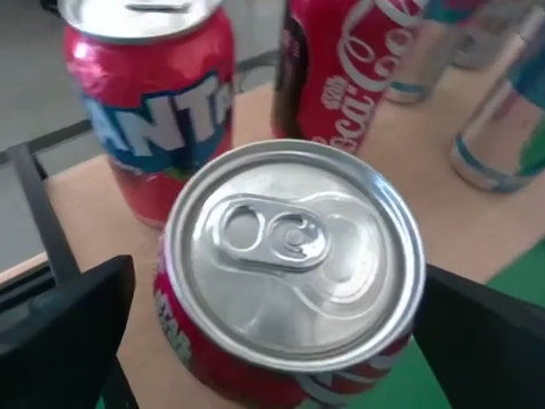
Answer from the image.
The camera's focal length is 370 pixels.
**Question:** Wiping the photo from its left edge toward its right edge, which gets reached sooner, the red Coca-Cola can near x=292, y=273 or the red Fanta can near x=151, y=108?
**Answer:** the red Fanta can

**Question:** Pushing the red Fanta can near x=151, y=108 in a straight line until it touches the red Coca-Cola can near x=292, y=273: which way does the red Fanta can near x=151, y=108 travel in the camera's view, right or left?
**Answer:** right

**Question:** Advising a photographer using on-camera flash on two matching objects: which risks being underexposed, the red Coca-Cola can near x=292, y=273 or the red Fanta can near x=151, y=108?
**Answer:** the red Fanta can

